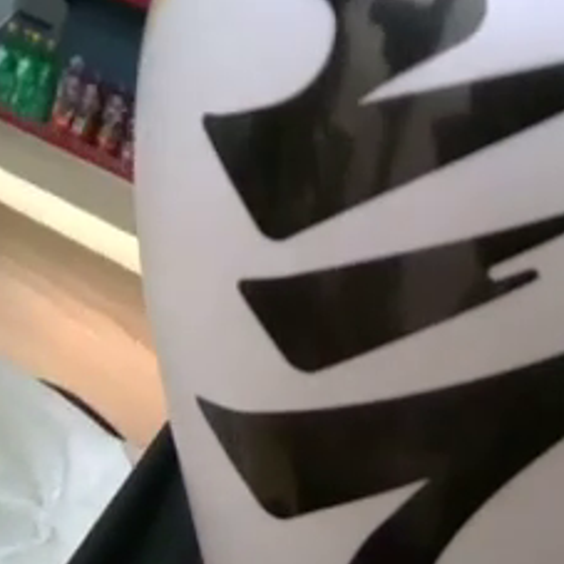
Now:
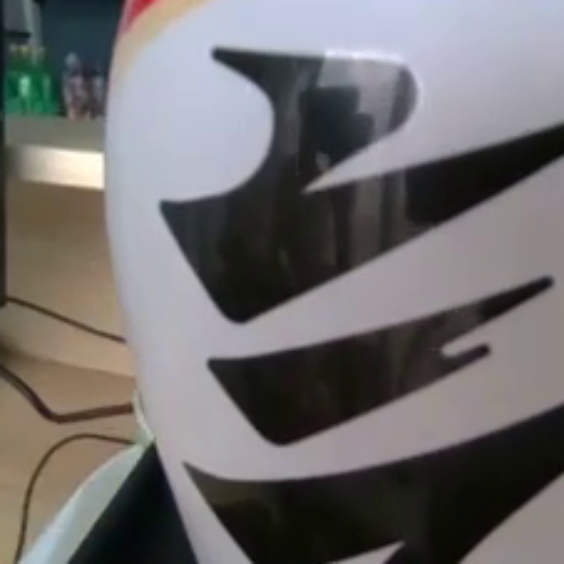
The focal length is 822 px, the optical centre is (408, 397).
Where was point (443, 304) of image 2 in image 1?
moved
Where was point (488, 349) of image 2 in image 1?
moved
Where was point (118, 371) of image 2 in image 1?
out of view
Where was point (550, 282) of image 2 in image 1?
moved
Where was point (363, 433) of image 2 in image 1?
moved
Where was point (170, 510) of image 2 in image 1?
on the gripper
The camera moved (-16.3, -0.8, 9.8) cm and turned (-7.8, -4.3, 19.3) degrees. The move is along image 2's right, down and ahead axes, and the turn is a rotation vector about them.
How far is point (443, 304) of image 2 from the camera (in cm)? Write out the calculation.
In image 1: it moved, so can't triangulate
Estimated depth ≈ 5.6 cm
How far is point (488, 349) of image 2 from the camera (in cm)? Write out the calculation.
In image 1: it moved, so can't triangulate
Estimated depth ≈ 5.7 cm
